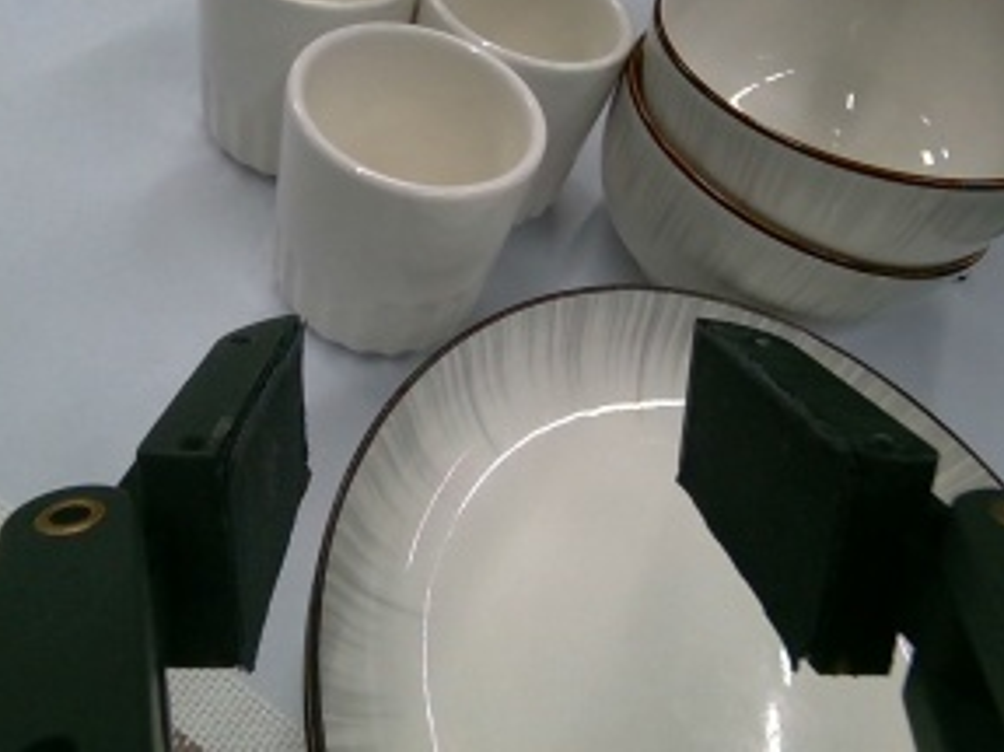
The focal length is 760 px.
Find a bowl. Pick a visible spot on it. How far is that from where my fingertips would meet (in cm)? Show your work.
Where the fingertips would meet: pixel (494, 382), depth ≈ 11.4 cm
Bowl: pixel (704, 246), depth ≈ 20.3 cm
Ahead = object depth − fingertip depth = 20.3 − 11.4 = 8.9 cm
Right of the fingertips ≈ 6.4 cm
Down from the fingertips ≈ -3.0 cm
Total distance = √(ahead² + right² + down²) = √(8.9² + 6.4² + (-3.0)²) = 11.4 cm
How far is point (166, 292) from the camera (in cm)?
21.6
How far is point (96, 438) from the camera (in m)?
0.186
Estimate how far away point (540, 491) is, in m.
0.189
